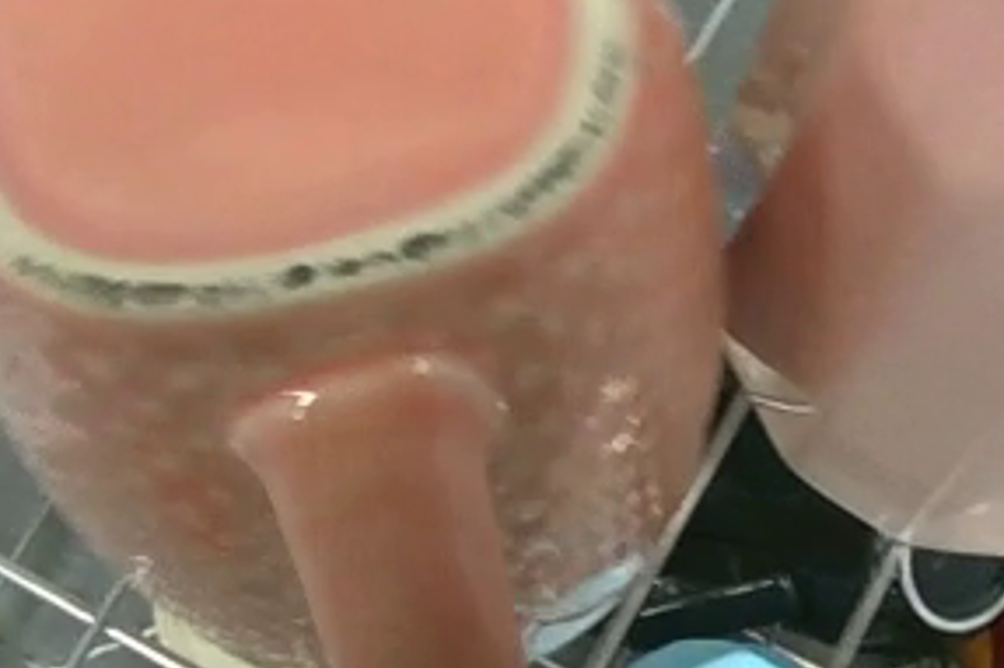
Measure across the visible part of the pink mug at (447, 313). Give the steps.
Actual span: about 5.6 cm
Edge pixels: (0, 415), (717, 253)
Apparent span = sqrt((717 - 0)^2 + (415 - 253)^2) = 735 px
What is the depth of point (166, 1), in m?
0.100
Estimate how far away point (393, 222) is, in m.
0.099
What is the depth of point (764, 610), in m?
0.419
